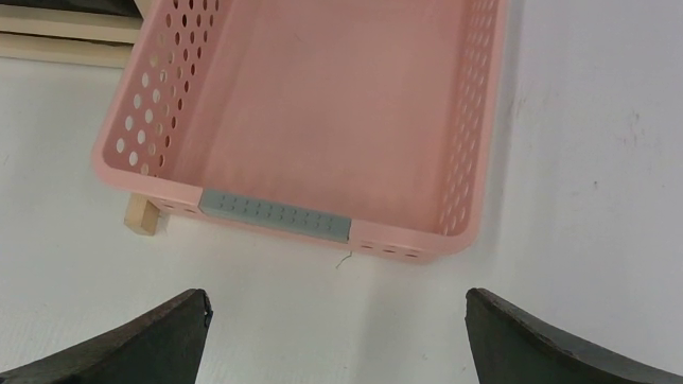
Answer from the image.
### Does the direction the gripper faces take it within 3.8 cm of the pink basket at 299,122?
no

